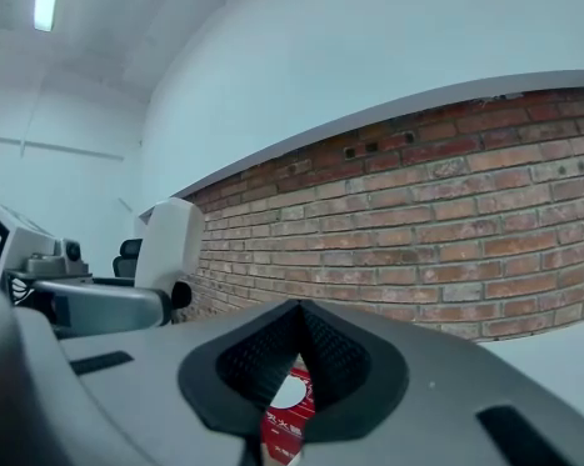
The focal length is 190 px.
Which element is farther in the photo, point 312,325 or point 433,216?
point 433,216

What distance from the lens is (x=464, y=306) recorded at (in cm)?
39.2

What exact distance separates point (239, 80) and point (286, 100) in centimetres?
37.2

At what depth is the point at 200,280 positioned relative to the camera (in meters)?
1.19

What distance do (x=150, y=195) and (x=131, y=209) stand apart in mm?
644

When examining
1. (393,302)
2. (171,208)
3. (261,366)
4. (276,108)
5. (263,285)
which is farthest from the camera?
(263,285)

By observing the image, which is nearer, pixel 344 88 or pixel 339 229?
pixel 344 88

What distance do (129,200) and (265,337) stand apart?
254.3 cm

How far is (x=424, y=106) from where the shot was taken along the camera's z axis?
0.36 metres

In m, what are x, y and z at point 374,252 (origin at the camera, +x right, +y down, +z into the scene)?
(0.249, 0.064, 0.544)

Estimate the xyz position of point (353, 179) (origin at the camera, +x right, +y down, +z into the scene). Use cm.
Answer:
(19.7, -17.2, 57.1)

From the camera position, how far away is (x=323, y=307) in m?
0.10

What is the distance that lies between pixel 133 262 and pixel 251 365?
198.5cm

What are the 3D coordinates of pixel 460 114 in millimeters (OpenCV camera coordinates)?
(476, -326, 352)

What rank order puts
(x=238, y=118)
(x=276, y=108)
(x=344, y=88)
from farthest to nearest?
(x=238, y=118)
(x=276, y=108)
(x=344, y=88)

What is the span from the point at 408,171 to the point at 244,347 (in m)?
0.57

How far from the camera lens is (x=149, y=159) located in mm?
1562

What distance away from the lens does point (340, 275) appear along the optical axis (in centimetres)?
61.5

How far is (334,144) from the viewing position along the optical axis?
23.58 inches

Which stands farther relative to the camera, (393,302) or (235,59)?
(235,59)

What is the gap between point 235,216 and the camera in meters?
0.93

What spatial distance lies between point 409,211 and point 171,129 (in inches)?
63.56

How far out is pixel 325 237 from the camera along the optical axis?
2.110ft
